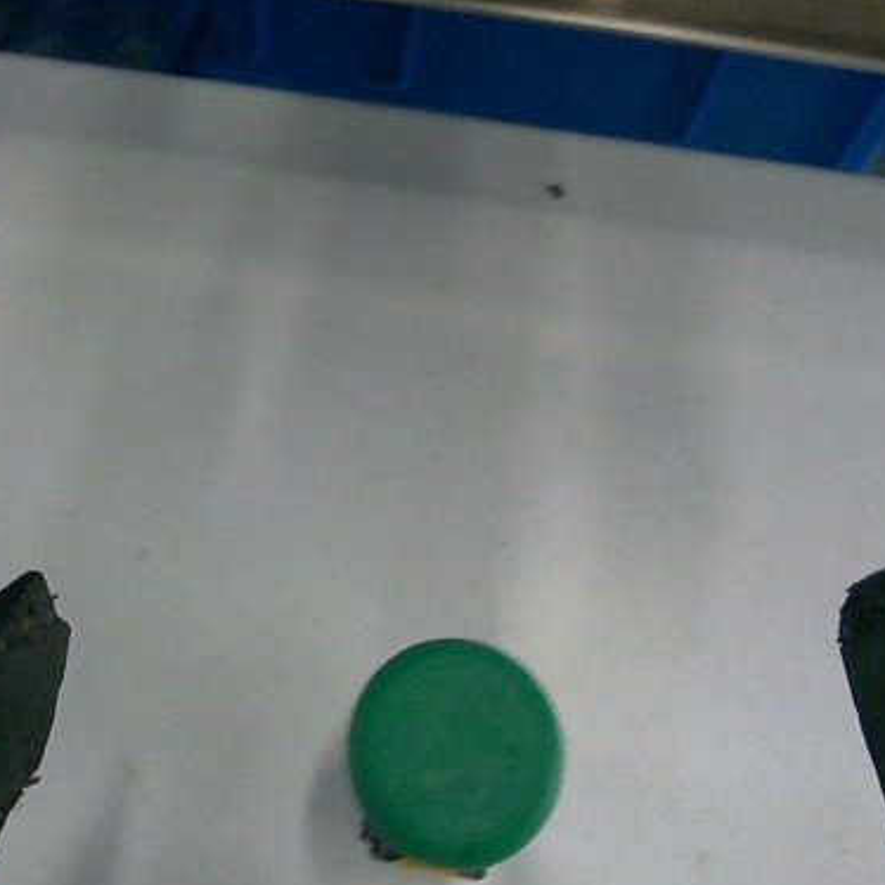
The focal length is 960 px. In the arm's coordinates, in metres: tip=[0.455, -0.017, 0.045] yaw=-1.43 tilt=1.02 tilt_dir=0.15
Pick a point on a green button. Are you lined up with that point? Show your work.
Green button: pixel (457, 753)
Going straight down, the gripper lands at: (429, 718)
Error right in the picture: about 0.004 m
Error up in the picture: about -0.006 m
Picture right, in the arm's axes = (cos(yaw), sin(yaw)) = (cos(-1.43), sin(-1.43)) = (0.140, -0.990)
Picture up, in the arm's axes = (-sin(yaw), cos(yaw)) = (0.990, 0.140)
Move = error right * picture right + error up * picture up = 0.004 * (0.140, -0.990) + (-0.006) * (0.990, 0.140) = (-0.005, -0.005) m
New position = tip + move = (0.455, -0.017) + (-0.005, -0.005) = (0.450, -0.022) m
Length of the move = sqrt((-0.005)^2 + (-0.005)^2) = 0.007 m
Lined up (within 0.02 m)? 0.007 < 0.02, so yes
